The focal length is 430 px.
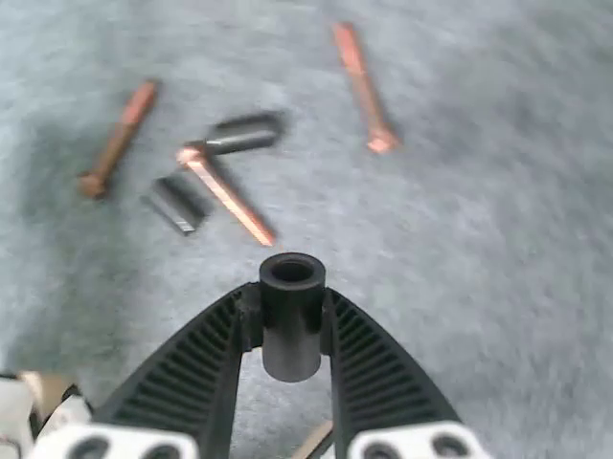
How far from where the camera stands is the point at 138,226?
0.265 metres

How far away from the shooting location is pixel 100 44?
250 mm

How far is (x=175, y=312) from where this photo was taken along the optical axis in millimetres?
272

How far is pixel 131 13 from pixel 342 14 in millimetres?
120

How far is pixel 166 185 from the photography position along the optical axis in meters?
0.247

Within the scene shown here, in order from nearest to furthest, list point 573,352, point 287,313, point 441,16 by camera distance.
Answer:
point 287,313 → point 441,16 → point 573,352

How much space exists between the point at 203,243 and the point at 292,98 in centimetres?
10.1

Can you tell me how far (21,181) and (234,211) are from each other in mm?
135

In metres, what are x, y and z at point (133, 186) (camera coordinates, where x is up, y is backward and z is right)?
(0.026, -0.262, -0.110)

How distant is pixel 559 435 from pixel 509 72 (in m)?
0.220

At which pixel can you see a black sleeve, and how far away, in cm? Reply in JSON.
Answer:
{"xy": [292, 328], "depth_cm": 11.9}

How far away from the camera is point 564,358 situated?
10.19 inches

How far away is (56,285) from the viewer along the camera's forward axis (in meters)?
0.273

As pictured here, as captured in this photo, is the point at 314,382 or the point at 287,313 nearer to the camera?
the point at 287,313

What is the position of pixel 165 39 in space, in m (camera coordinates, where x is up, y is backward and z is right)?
(0.109, -0.248, -0.086)

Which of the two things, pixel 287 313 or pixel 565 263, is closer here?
pixel 287 313

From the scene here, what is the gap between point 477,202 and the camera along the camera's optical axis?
9.80 inches

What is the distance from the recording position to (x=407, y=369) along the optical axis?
0.307 feet
